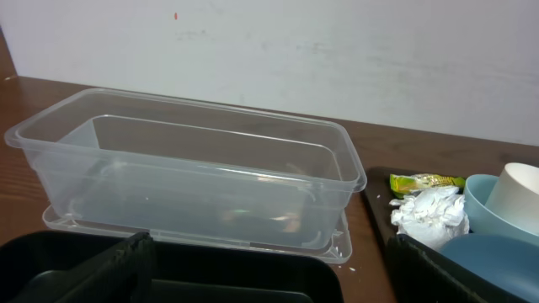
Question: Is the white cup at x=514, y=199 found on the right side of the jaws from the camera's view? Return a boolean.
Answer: True

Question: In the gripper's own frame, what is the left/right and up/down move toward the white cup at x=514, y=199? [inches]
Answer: Right by 11.1 inches, then down by 4.5 inches

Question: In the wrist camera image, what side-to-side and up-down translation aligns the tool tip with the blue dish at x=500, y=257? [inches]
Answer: Right by 9.4 inches, then down by 5.9 inches

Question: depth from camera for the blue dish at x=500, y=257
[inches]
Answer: Roughly 11.1 inches

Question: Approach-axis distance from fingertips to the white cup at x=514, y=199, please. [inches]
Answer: Roughly 7.4 inches

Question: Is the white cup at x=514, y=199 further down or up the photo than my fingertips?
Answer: Up

